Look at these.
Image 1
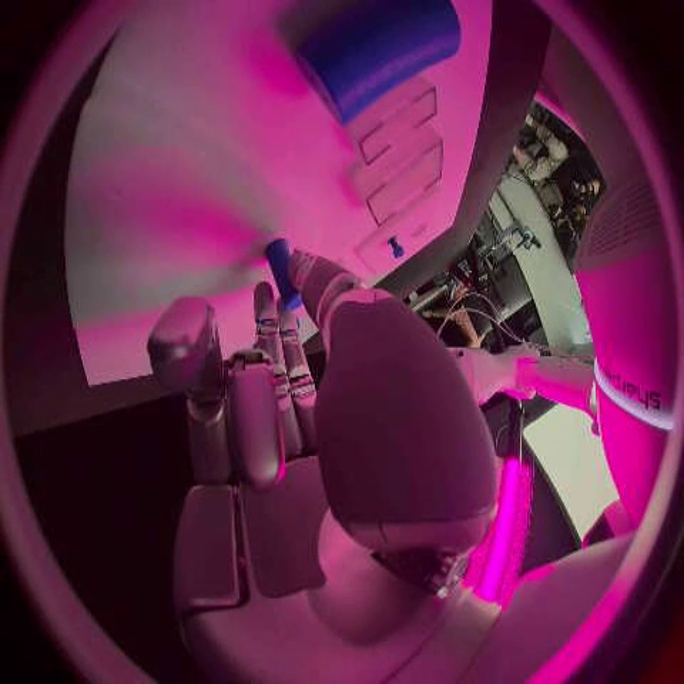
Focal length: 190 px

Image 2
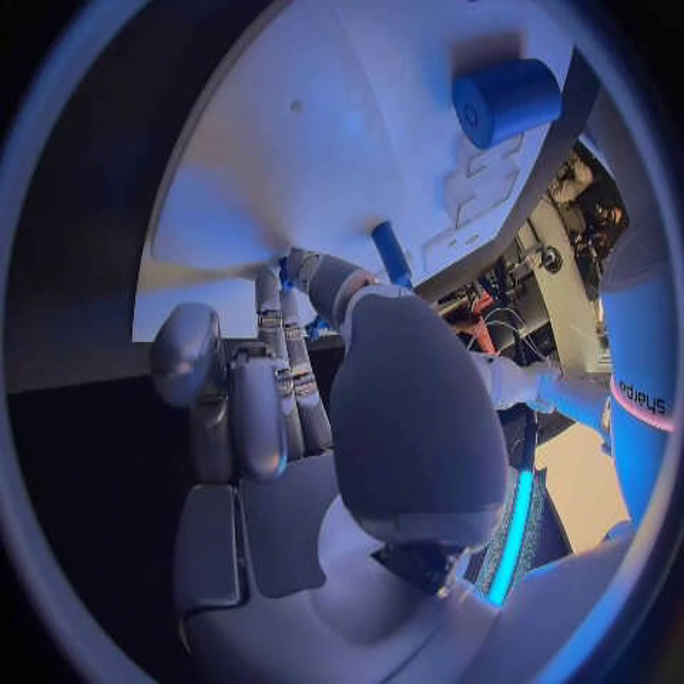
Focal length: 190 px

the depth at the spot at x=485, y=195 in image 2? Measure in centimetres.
12.1
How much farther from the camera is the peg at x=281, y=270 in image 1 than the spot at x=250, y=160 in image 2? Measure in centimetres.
5.8
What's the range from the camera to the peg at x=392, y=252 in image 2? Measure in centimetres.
12.5
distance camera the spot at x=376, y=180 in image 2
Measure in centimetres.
10.1
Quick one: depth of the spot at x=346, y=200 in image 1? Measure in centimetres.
13.5
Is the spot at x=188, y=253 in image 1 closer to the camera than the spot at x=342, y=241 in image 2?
Yes
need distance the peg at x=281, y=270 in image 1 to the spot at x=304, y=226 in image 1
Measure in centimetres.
3.8
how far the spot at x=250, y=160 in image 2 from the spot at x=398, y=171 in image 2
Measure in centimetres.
8.8
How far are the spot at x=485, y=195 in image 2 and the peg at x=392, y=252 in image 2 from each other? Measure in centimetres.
10.7
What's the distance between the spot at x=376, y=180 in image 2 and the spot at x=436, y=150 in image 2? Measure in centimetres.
4.6
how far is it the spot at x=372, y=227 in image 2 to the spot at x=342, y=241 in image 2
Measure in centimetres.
2.6
